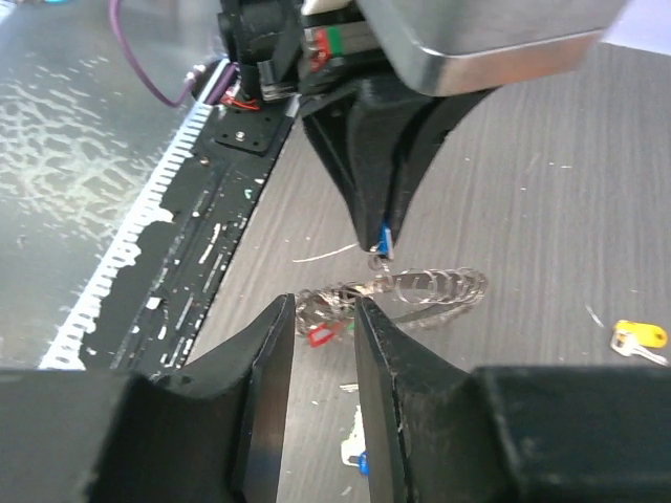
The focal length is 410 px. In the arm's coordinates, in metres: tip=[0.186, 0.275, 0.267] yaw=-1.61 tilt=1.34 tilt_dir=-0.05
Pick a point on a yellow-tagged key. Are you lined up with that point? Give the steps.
Yellow-tagged key: pixel (651, 335)
Where the gripper would land if lowered vertically: (312, 400)
Offset right in the image ≈ 0.334 m
Offset up in the image ≈ 0.060 m
Image right, in the arm's axes = (cos(yaw), sin(yaw)) = (cos(-1.61), sin(-1.61)) = (-0.039, -0.999)
Image up, in the arm's axes = (-sin(yaw), cos(yaw)) = (0.999, -0.039)
Move = offset right × image right + offset up × image up = 0.334 × (-0.039, -0.999) + 0.060 × (0.999, -0.039) = (0.047, -0.336) m
Target = tip + move = (0.186, 0.275) + (0.047, -0.336) = (0.233, -0.061) m
Distance to move = √(0.047² + (-0.336)²) = 0.339 m
Lined up (within 0.02 m)? 0.339 ≥ 0.02, so no
